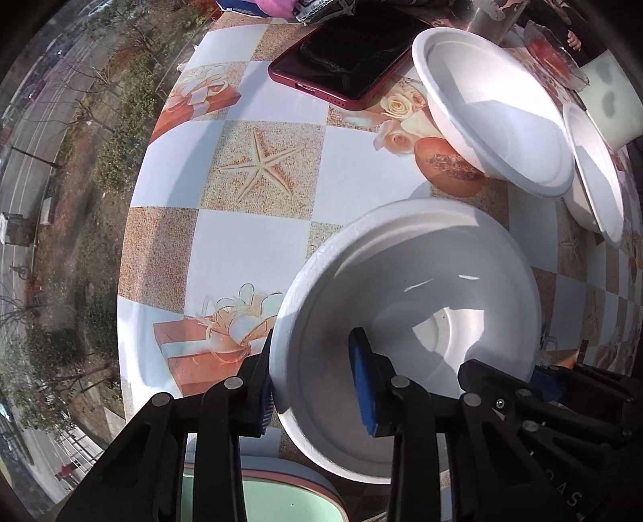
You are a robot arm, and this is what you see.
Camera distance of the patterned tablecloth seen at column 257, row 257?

12.7 cm

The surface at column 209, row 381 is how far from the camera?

12.6 cm

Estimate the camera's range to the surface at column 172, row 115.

12.8 cm

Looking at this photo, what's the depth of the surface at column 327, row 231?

12.8 cm

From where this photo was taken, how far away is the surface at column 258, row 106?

12.9 cm

